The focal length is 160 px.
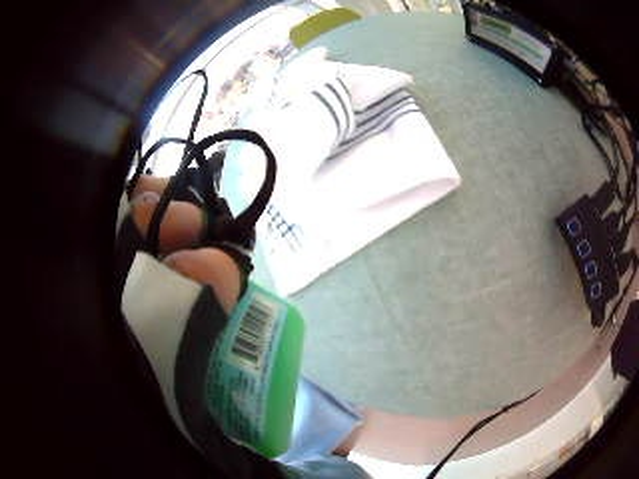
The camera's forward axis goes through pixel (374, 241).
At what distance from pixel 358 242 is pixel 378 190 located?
4.7 centimetres

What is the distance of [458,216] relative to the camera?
0.111 m

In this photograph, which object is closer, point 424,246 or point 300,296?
point 424,246

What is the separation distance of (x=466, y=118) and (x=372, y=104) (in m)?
0.080

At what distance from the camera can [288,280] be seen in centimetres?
18.0

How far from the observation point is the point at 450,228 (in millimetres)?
114

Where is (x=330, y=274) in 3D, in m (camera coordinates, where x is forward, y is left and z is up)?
(0.158, 0.044, -0.033)

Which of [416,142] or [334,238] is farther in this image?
[334,238]

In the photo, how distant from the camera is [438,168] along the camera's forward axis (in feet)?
0.332

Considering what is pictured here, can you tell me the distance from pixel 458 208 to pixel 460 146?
2.02 inches

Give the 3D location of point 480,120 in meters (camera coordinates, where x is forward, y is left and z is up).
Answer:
(0.093, -0.088, 0.101)

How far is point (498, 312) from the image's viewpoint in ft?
0.328

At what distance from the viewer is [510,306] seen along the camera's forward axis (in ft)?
0.314

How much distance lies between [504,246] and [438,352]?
108mm

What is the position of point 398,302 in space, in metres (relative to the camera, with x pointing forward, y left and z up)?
(0.134, -0.020, -0.052)

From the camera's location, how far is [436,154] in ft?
0.332

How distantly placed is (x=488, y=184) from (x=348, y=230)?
4.76 inches

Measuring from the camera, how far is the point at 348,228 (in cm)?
14.2

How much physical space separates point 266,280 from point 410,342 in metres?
0.218

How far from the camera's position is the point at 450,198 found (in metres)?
0.112
